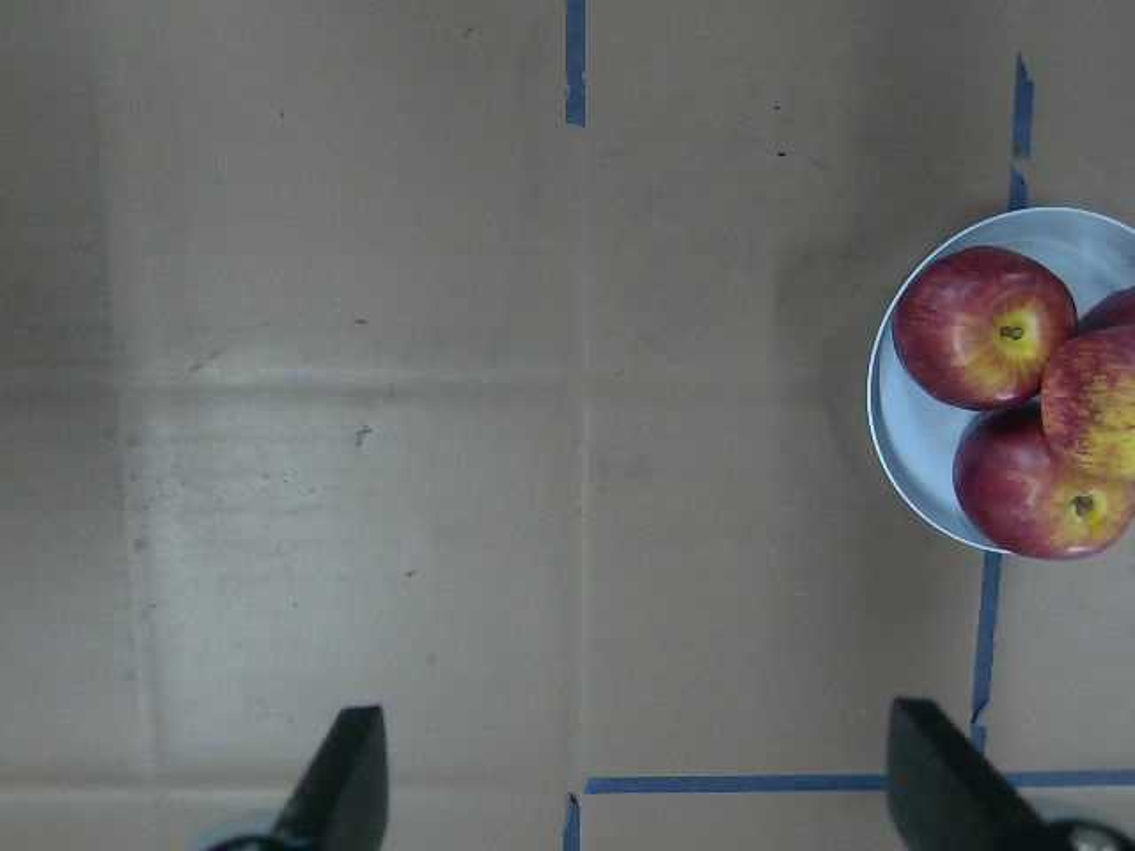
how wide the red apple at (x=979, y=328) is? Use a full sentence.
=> The width of the red apple at (x=979, y=328) is 7.0 cm.
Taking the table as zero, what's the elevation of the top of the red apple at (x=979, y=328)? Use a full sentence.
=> Measured up from the table, the highest point of the red apple at (x=979, y=328) is at 7.1 cm.
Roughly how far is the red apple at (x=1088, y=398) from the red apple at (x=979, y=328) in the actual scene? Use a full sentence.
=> distance from the red apple at (x=1088, y=398) to the red apple at (x=979, y=328) is roughly 5.3 cm
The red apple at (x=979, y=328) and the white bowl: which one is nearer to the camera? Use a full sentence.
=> Between the red apple at (x=979, y=328) and the white bowl, the one more in the foreground is the red apple.
